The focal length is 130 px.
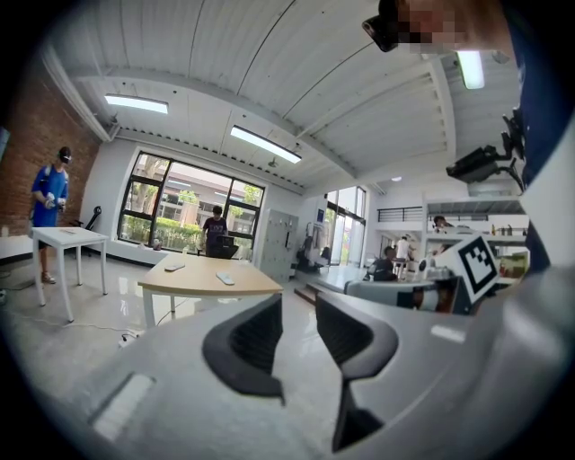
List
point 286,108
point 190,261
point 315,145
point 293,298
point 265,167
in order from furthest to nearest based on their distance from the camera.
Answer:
point 265,167
point 293,298
point 315,145
point 286,108
point 190,261

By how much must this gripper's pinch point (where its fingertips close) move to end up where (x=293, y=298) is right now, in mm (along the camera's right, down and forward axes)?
(-11, 1323, 2264)

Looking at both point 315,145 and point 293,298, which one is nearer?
point 315,145

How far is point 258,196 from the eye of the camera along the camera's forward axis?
3719 millimetres

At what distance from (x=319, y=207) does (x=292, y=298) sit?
3.144 meters

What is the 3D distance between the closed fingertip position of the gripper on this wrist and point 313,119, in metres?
2.130

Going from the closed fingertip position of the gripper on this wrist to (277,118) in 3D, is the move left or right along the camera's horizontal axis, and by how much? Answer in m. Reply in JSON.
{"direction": "left", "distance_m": 0.233}

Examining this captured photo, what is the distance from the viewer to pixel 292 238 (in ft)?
11.344

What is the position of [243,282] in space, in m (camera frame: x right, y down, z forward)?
(-0.387, 0.428, 0.946)

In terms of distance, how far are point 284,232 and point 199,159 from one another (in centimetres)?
268.0

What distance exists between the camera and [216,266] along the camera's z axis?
121.3 centimetres

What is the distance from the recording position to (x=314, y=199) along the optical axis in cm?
444.8

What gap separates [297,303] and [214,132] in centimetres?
348.1

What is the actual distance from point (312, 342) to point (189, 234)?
330.9cm

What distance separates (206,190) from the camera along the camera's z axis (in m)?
2.942

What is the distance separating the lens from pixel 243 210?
3511mm

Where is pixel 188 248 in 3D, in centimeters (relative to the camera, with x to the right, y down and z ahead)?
(-253.7, 52.1, 272.1)

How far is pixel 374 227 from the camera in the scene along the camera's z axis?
5113 mm

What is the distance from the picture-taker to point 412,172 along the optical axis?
5.431ft

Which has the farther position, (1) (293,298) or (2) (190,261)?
(1) (293,298)

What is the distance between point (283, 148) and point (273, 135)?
436 millimetres

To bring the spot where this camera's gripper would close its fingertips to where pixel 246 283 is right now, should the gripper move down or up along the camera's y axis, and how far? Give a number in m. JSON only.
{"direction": "down", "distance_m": 0.381}

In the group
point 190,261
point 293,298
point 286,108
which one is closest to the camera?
point 190,261

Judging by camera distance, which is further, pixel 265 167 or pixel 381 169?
pixel 265 167

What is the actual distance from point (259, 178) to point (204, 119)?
6.295 feet

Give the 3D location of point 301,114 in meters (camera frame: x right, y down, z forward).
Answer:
(0.106, -1.522, 1.495)

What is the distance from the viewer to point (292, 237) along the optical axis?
345.8cm
